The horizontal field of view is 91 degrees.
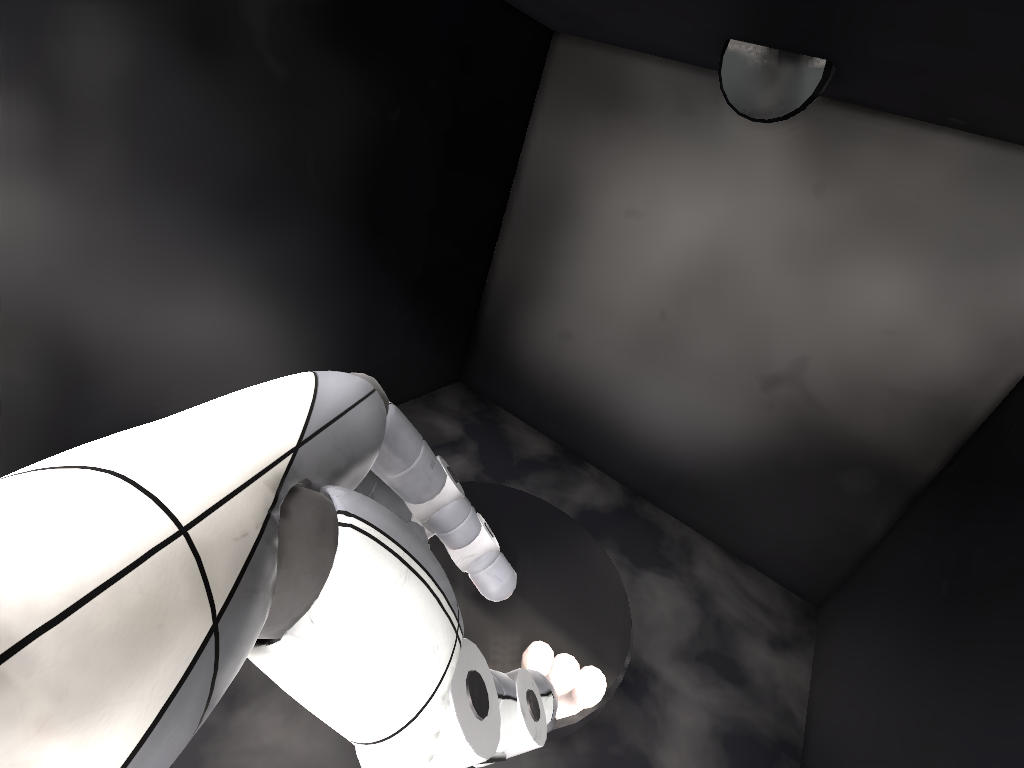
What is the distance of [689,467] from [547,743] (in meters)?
0.179

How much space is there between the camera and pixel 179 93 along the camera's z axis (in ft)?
0.537

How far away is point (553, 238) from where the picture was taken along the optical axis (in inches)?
12.86

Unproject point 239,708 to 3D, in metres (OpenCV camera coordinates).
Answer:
(-0.092, 0.110, 0.171)

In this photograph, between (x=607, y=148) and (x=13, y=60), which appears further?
(x=607, y=148)

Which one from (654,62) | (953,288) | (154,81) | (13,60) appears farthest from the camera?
(654,62)

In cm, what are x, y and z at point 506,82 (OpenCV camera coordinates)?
(-0.3, -16.8, 28.2)

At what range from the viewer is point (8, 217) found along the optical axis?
5.72 inches

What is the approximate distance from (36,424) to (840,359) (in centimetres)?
34.2

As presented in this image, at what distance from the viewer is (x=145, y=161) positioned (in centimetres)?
16.5

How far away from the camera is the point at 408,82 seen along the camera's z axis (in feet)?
0.758

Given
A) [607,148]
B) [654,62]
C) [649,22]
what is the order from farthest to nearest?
[607,148], [654,62], [649,22]

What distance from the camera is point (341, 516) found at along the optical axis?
0.273 feet

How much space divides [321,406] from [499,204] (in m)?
0.262

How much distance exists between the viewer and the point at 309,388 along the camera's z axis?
10.7 cm

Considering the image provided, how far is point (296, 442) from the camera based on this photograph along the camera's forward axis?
8.8cm

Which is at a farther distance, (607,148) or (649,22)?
(607,148)

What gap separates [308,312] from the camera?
0.249m

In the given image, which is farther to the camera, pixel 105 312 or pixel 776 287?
pixel 776 287

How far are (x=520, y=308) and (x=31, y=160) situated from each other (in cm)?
25.5

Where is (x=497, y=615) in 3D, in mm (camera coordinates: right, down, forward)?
(-6, 97, 213)

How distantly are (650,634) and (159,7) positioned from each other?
30.4cm

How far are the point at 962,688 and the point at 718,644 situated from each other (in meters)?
0.117
